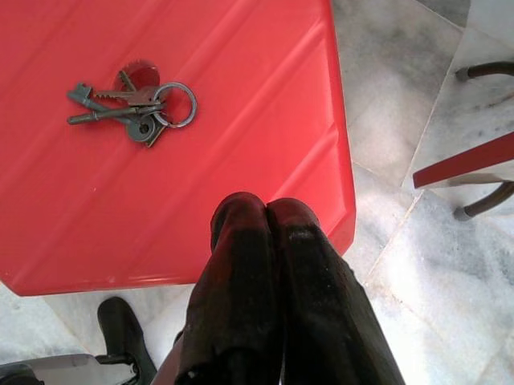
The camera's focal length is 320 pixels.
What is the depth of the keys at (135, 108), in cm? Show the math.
Physical size ≈ 8.0 cm
Opposite edges: (67, 94), (192, 121)
Apparent size = √((192 - 67)² + (121 - 94)²) = 128 px
Distance from the camera = focal length × physical size / apparent size = 320 × 8.0 / 128 = 20.0 cm
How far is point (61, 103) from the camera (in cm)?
20.1
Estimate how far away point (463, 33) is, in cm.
61.0
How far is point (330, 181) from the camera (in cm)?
18.7
